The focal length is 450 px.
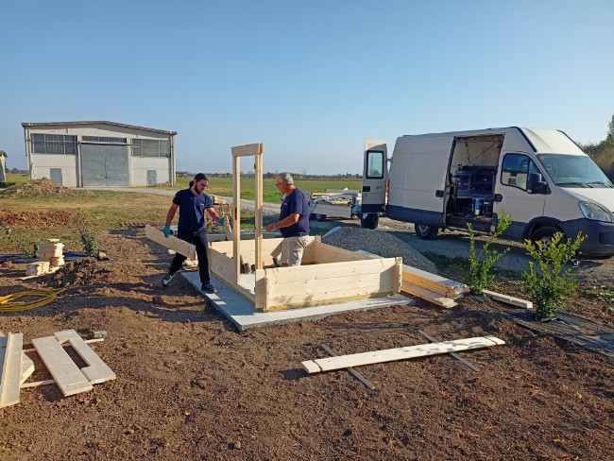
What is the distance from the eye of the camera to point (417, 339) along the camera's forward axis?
203 inches

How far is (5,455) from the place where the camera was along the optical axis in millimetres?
2928

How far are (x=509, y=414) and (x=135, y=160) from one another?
39.7 m

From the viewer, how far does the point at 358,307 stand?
610 centimetres

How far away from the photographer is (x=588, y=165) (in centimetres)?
984

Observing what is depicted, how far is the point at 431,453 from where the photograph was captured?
305cm

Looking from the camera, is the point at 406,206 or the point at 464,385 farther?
the point at 406,206

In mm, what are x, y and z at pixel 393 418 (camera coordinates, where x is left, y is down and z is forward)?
(-674, 1469, 3484)

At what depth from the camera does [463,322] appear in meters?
5.68

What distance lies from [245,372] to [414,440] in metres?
1.72

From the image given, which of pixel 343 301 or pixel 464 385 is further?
pixel 343 301

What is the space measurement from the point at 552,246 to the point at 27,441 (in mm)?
5762

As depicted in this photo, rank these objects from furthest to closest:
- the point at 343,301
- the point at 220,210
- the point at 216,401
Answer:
the point at 220,210 > the point at 343,301 > the point at 216,401

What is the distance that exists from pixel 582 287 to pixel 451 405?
5143 mm

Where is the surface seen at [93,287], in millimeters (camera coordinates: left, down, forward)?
(3256, 873, 6832)

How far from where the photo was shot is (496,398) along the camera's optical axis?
3840mm

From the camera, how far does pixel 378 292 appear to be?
6605mm

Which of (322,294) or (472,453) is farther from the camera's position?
(322,294)

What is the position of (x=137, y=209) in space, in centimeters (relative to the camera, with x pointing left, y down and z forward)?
(784, -98, 2066)

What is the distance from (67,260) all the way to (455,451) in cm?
833

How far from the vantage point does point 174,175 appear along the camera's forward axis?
41.2m

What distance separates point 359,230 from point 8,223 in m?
11.1

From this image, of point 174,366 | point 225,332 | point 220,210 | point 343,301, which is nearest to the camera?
point 174,366
